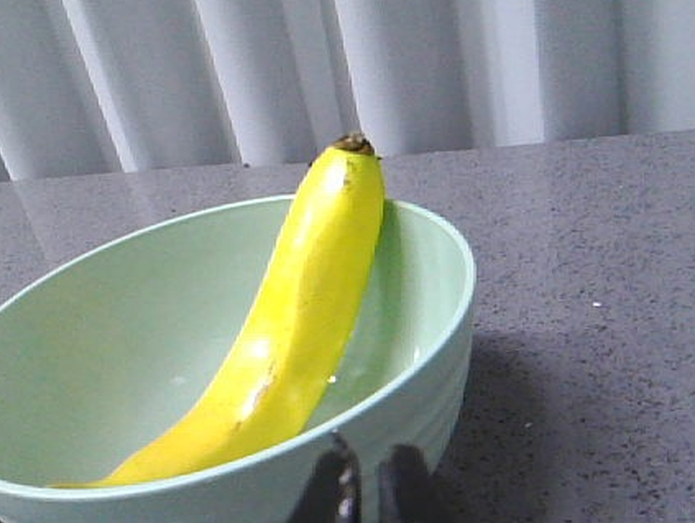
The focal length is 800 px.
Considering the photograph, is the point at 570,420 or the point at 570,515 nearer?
the point at 570,515

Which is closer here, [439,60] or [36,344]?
[36,344]

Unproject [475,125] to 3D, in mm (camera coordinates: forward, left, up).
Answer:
(688, -109, 115)

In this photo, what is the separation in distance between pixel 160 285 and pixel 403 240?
120 mm

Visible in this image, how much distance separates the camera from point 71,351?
35.9 centimetres

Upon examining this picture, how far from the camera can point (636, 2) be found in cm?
60.1

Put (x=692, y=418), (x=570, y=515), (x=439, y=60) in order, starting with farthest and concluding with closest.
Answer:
1. (x=439, y=60)
2. (x=692, y=418)
3. (x=570, y=515)

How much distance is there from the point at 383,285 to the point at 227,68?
0.415 m

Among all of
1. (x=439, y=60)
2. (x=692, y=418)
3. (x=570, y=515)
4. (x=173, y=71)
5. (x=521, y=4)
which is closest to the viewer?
(x=570, y=515)

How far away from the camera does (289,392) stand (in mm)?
320

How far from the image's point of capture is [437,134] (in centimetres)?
69.1

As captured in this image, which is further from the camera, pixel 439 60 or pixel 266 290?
pixel 439 60

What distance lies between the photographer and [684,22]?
58.7cm

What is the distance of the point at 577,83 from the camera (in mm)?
628

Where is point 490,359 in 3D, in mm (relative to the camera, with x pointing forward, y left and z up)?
(395, -71, -48)

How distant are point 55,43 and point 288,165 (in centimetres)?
25.4

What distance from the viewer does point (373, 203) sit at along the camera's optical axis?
0.341 metres

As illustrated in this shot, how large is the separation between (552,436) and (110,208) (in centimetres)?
50.1

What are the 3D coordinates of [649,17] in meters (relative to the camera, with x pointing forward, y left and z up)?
(0.600, -0.222, 0.179)

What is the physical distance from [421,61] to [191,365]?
37.7 centimetres

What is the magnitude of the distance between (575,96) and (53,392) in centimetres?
45.6

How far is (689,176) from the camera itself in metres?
0.534

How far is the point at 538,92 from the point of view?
0.628 meters
